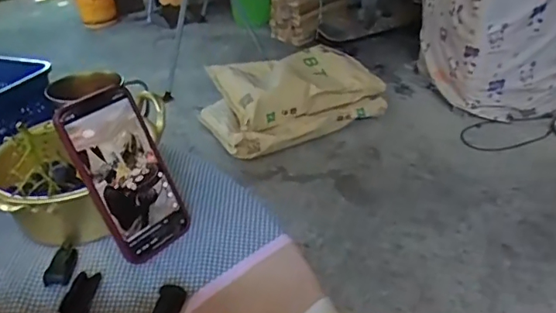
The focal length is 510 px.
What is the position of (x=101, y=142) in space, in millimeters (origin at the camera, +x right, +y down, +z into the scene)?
(-163, -13, 468)

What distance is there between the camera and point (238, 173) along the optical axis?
2.158 meters

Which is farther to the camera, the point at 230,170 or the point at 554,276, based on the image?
the point at 230,170

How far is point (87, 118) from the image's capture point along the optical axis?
1.518 feet

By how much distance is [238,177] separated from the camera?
7.141 ft

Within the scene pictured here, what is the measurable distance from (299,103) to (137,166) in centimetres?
173.3

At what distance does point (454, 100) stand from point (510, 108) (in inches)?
10.09

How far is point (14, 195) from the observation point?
0.475 m

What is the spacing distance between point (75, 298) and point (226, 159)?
6.235 ft

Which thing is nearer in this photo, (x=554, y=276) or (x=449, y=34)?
(x=554, y=276)

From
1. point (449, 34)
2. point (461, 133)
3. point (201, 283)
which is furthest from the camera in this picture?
point (449, 34)

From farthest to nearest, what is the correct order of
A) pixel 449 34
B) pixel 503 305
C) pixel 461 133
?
pixel 449 34 > pixel 461 133 > pixel 503 305

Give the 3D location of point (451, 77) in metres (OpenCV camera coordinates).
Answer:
(0.830, -0.381, 2.434)

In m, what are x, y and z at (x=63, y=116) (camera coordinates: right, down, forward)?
(-0.187, -0.035, 0.444)

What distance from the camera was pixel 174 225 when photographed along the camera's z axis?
51.5 centimetres

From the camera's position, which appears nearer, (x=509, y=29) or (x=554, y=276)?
(x=554, y=276)

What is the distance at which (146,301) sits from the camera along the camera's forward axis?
1.466ft

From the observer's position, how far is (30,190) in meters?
0.496

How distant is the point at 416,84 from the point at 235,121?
104.8 cm

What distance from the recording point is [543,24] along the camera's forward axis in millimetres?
2297

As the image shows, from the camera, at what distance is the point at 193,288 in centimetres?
45.7

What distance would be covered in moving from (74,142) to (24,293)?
14.5 centimetres

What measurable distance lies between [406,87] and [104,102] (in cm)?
236.8
